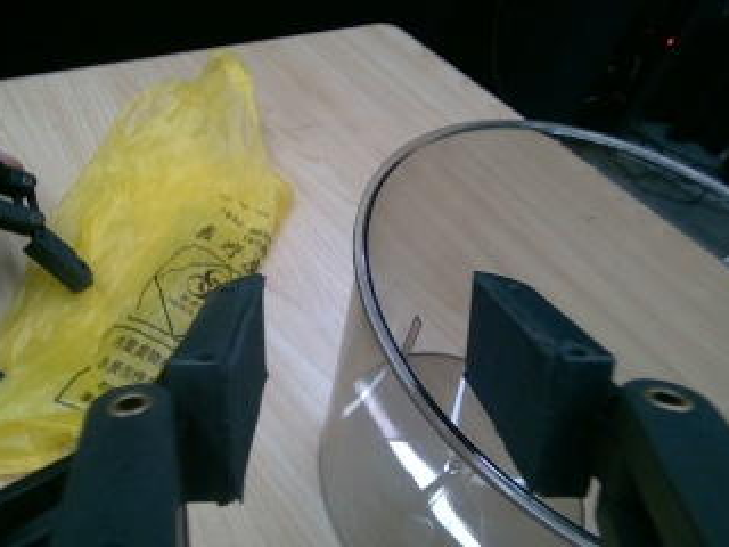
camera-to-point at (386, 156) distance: 443 millimetres
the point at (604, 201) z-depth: 193 millimetres
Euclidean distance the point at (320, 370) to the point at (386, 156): 227 millimetres
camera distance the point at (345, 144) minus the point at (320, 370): 153 millimetres
